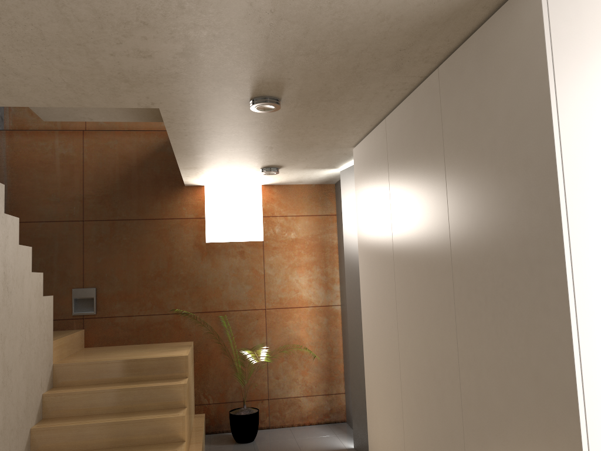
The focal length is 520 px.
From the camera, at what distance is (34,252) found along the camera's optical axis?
5.13 metres

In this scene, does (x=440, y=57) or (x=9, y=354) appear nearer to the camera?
(x=440, y=57)

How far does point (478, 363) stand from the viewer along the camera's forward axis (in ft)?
7.21

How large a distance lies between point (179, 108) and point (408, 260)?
1.57m

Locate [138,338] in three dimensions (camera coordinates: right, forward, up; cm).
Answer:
(-162, 520, -113)

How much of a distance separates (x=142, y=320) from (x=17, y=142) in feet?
7.13

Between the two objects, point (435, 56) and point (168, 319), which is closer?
point (435, 56)

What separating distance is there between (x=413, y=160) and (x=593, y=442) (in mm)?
1647

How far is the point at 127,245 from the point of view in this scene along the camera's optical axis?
528cm

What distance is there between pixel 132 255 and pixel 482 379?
3981 millimetres

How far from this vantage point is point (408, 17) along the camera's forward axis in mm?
2037

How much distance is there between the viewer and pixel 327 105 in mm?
3051

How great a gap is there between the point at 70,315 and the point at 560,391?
4.65 meters

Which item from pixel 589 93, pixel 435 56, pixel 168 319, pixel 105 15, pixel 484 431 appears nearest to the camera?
pixel 589 93

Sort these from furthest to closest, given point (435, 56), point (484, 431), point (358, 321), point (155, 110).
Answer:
1. point (358, 321)
2. point (155, 110)
3. point (435, 56)
4. point (484, 431)

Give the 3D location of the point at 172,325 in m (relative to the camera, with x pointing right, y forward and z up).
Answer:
(-1.29, 5.27, -1.01)

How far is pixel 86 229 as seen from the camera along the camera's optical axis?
523 centimetres

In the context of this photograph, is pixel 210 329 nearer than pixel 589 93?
No

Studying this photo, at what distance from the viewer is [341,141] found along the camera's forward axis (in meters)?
3.88

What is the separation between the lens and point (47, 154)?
5250mm

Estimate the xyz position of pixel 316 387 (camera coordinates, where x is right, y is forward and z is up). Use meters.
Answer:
(0.16, 5.43, -1.69)

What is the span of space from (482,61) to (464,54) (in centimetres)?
17

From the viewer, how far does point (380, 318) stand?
3498mm
